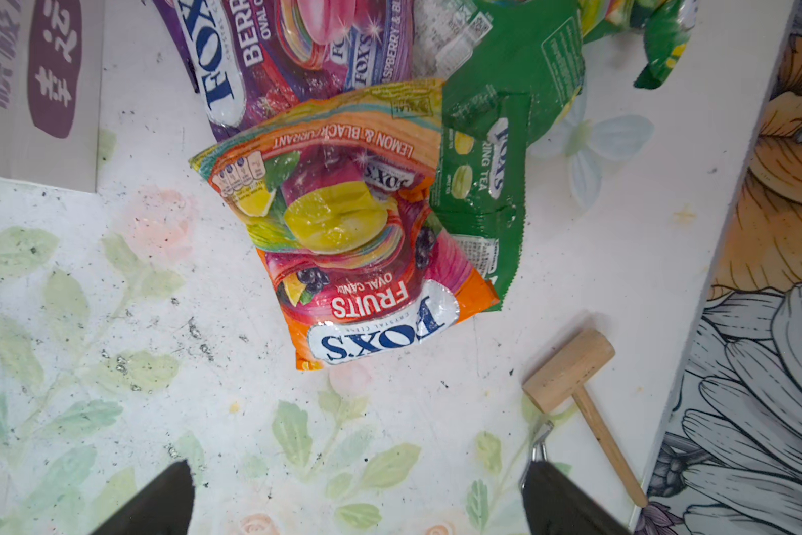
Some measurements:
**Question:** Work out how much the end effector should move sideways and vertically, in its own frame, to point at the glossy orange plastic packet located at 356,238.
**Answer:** 0.1 centimetres to the right, 3.2 centimetres up.

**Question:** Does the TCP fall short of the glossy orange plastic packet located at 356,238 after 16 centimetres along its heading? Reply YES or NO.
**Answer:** NO.

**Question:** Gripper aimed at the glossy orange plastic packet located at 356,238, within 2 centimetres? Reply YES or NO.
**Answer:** NO.

